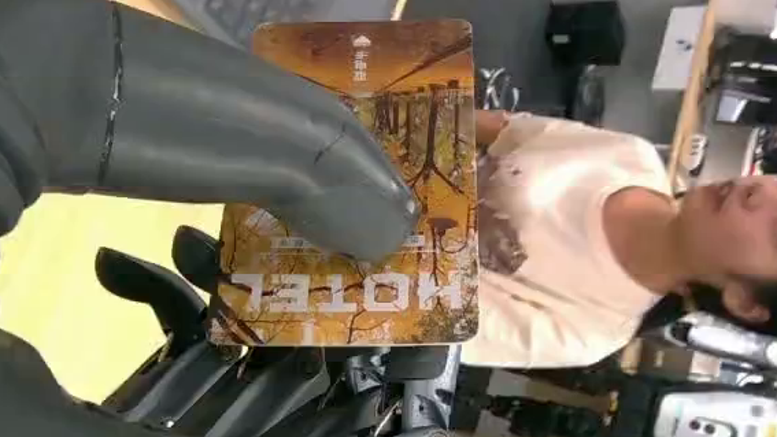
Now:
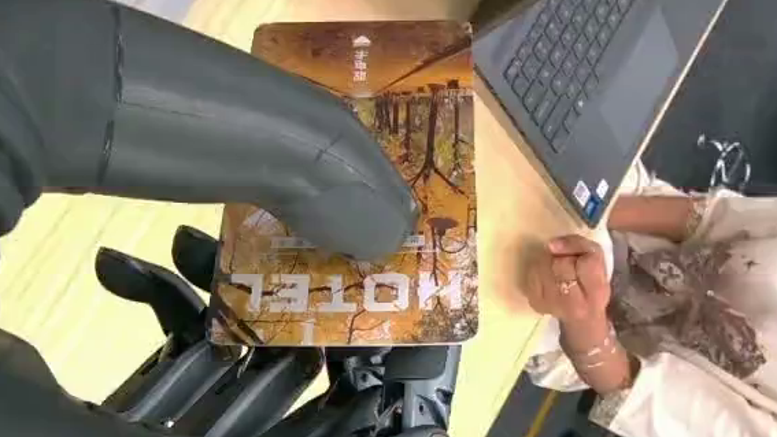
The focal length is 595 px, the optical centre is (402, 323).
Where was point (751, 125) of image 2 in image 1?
[514, 51]
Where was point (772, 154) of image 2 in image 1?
[534, 77]
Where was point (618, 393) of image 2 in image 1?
hidden
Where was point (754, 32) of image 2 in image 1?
out of view
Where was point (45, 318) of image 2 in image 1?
out of view
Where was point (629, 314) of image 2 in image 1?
hidden
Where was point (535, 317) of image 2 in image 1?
hidden
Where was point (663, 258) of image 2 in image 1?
hidden
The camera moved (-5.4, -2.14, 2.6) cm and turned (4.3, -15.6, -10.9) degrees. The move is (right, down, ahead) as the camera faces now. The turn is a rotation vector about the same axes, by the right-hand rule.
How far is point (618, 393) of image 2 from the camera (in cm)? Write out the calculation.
Match in image 1: hidden, so can't triangulate
Estimated depth ≈ 69.8 cm
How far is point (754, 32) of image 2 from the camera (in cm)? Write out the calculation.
Match in image 1: out of view, so can't triangulate
Estimated depth ≈ 217.8 cm
